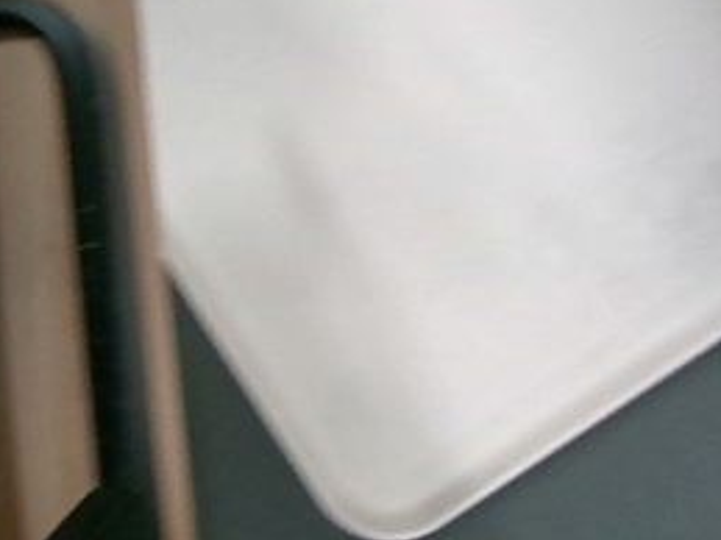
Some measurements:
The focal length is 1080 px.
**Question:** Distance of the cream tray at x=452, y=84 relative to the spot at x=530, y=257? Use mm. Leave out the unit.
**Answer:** 80

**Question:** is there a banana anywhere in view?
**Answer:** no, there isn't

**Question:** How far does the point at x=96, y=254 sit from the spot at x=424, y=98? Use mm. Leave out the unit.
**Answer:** 267

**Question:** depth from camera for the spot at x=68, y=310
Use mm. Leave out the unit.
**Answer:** 230

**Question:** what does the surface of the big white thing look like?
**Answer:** it looks mostly plain and smooth, with some faint grey smudges or shading.

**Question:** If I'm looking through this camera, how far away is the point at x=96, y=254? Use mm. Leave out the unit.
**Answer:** 204

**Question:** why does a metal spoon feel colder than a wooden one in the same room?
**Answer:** metal conducts heat away from your hand faster than wood does.

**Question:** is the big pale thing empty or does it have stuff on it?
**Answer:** the part in view looks empty

